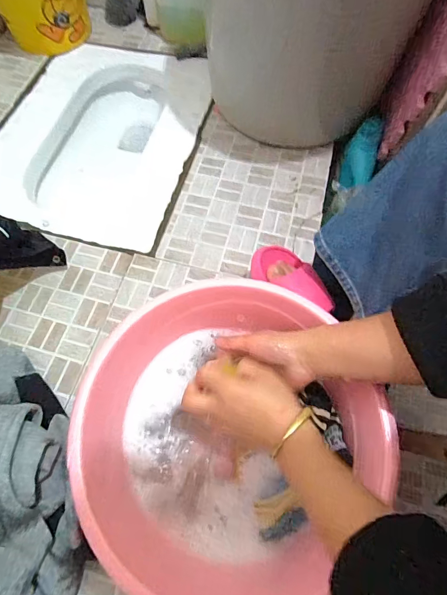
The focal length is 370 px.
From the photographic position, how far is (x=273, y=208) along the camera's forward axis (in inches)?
26.38

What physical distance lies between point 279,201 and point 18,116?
580mm

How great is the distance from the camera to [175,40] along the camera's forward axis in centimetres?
85.4

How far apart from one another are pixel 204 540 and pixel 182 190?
543mm

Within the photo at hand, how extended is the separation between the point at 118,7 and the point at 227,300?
78.1 centimetres

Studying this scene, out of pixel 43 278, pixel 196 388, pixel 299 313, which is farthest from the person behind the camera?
pixel 43 278

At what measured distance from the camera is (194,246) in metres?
0.64

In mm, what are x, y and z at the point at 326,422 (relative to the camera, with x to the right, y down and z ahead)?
(121, 146, 454)

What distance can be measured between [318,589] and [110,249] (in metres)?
0.52

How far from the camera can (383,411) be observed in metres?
0.41

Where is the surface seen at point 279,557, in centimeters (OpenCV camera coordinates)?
(5.9, 27.8, 42.1)

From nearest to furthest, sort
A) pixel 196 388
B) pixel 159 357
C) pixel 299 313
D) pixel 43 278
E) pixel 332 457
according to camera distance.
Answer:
1. pixel 332 457
2. pixel 196 388
3. pixel 299 313
4. pixel 159 357
5. pixel 43 278

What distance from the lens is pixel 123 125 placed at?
0.91m

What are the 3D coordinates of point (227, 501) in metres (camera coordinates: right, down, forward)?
(0.004, 0.249, 0.476)

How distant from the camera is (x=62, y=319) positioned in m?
0.57

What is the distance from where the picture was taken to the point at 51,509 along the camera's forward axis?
0.41m

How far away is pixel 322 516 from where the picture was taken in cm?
31.6

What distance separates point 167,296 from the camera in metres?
0.46

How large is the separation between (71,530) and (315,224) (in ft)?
1.84

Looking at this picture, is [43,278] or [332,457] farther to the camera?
[43,278]

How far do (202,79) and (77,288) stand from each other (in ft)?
1.79

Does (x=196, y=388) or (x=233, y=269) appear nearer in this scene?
(x=196, y=388)

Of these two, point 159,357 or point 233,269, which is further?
point 233,269
